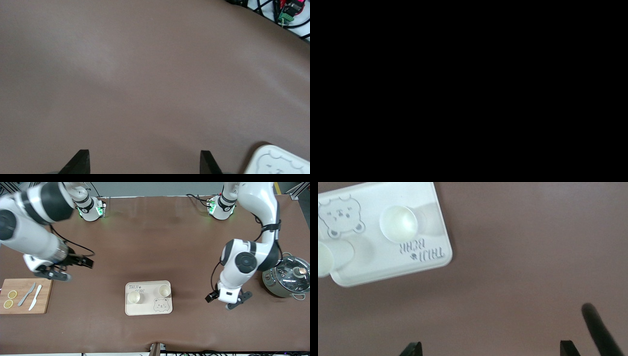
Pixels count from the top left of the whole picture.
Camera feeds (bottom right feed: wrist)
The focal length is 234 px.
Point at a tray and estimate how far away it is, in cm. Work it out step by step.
Location: (385, 193)
Opposite edges: (362, 183), (385, 278)
Span in pixels = sqrt((385 - 362)**2 + (278 - 183)**2) = 98 px
Physical span ~ 22.7 cm
Depth = focal length * physical span / span in pixels = 234 * 22.7 / 98 = 54.2 cm
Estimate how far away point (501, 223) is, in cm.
53.8
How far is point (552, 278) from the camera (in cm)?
56.3
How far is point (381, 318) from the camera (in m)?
0.601
